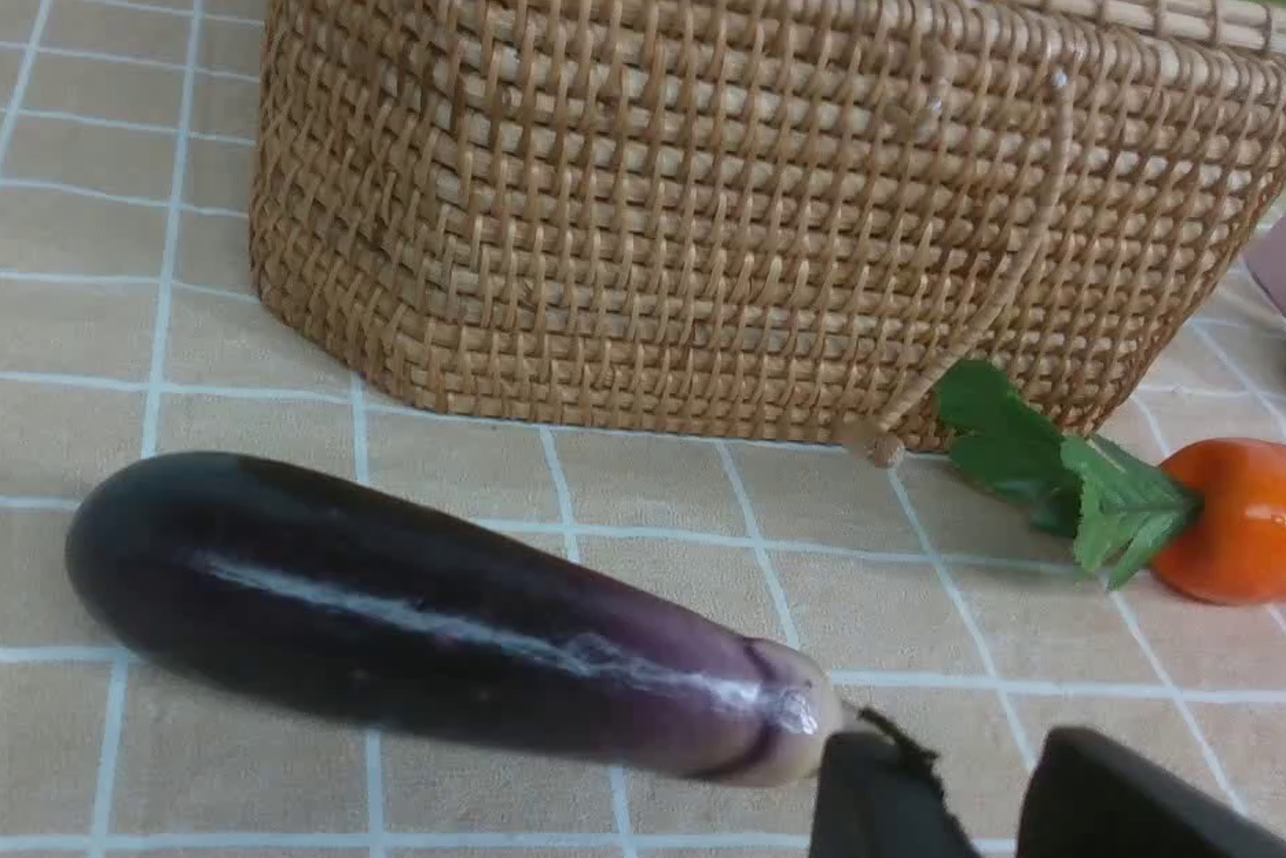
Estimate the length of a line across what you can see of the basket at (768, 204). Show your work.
Physical span ~ 24.3 cm
Edges: (249, 229), (1253, 229)
Span in the image = 1253 - 249 = 1004 px
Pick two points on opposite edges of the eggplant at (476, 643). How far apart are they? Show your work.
Physical span ~ 3.9 cm
Edges: (446, 741), (510, 538)
Span in the image = sqrt((510 - 446)**2 + (741 - 538)**2) = 213 px
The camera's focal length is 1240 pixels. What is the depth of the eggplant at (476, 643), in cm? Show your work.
Depth = focal length * physical span / span in the image = 1240 * 3.9 / 213 = 22.7 cm
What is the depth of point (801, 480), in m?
0.332
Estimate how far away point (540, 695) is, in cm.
21.9
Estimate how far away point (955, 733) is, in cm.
28.0
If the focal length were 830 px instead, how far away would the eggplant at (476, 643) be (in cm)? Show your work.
Depth = focal length * physical span / span in the image = 830 * 3.9 / 213 = 15.2 cm
